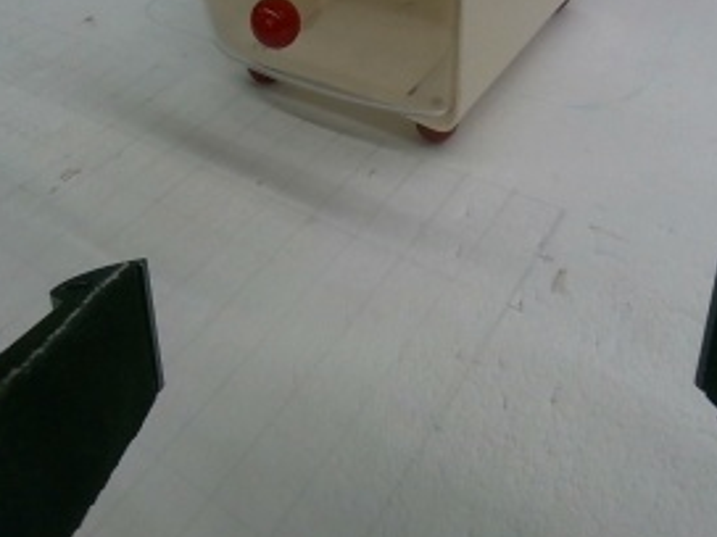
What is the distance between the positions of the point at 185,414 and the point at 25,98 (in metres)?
0.21

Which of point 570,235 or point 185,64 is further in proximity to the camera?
point 185,64

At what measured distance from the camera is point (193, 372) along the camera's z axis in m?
0.17

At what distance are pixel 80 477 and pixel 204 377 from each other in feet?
0.33

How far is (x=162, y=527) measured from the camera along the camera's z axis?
0.14 metres

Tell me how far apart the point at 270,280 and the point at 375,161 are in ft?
0.23

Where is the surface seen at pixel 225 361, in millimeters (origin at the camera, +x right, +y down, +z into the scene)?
(-40, 28, 174)

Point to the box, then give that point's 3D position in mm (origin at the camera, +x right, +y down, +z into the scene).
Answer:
[494,9], at (47, -90, 195)

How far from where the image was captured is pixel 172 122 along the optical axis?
0.26 m

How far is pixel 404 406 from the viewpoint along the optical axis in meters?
0.16

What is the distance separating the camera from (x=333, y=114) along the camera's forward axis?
0.25 m

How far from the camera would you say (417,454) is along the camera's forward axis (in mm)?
151

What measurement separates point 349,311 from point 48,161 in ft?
0.51

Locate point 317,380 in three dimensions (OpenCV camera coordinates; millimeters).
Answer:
(-12, 33, 168)

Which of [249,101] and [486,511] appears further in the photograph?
[249,101]

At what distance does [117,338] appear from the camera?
8.1 centimetres

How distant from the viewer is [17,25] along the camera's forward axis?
1.094 ft

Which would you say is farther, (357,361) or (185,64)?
(185,64)
